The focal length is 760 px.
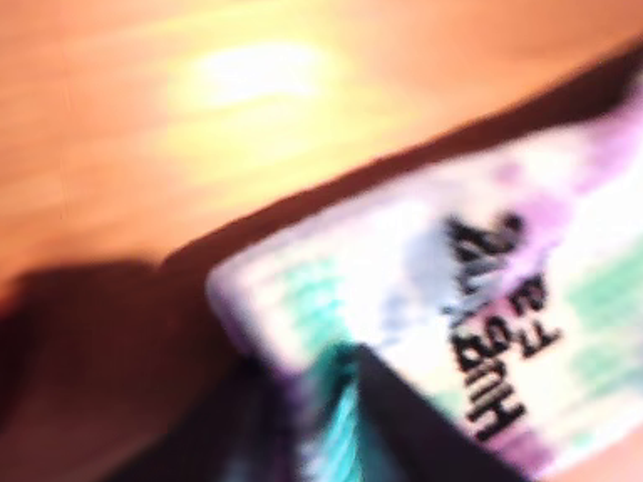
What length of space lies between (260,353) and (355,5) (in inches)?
2.48

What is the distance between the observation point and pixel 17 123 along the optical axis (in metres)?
0.118

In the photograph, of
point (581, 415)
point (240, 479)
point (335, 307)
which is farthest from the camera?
point (581, 415)

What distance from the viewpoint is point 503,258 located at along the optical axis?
138mm

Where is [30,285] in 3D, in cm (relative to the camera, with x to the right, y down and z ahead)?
(-4.8, 0.7, 12.5)

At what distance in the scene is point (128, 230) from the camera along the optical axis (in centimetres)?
12.8

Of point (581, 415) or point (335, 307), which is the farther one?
point (581, 415)

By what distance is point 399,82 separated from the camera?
0.139 metres

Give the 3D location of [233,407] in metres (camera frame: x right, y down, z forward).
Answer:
(-0.012, 0.023, 0.106)

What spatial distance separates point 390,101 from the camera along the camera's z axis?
0.140m

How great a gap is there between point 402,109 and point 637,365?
7.3 centimetres

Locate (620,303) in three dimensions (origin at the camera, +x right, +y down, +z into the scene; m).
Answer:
(0.061, 0.013, 0.158)

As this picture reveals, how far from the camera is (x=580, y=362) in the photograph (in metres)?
0.155

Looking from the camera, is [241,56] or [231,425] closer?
[231,425]

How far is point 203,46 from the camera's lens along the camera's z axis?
0.410ft

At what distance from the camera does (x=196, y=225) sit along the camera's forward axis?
0.435ft

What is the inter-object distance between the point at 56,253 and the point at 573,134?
0.097 meters

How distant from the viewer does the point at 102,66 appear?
0.120 meters

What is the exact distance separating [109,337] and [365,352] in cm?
4.5

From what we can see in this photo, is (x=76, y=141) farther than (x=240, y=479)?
Yes

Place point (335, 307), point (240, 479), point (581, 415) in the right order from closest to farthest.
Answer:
point (240, 479) < point (335, 307) < point (581, 415)

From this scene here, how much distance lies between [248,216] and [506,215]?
46mm

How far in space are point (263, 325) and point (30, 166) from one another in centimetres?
4.6
